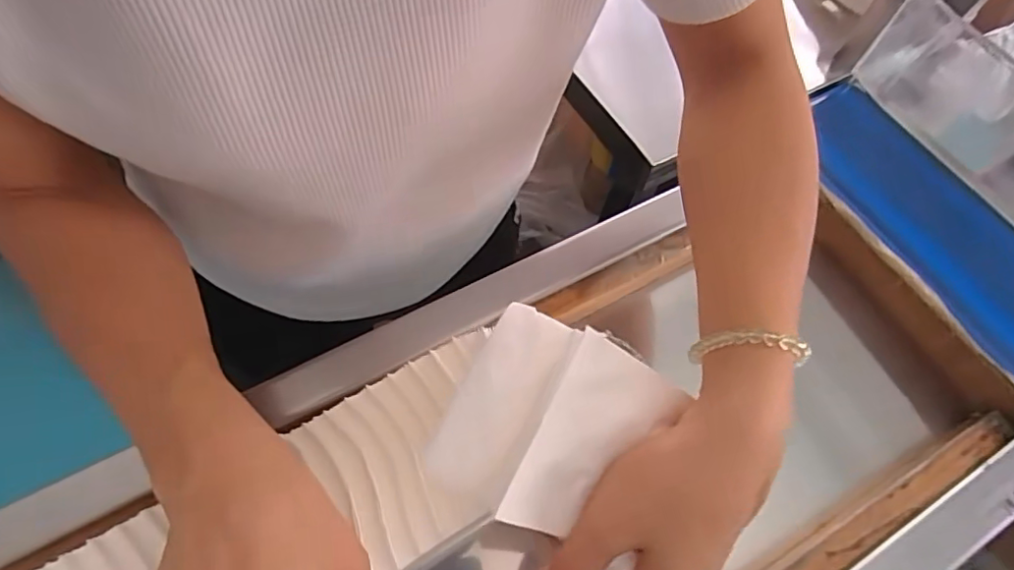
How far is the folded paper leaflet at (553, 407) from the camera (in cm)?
27.3
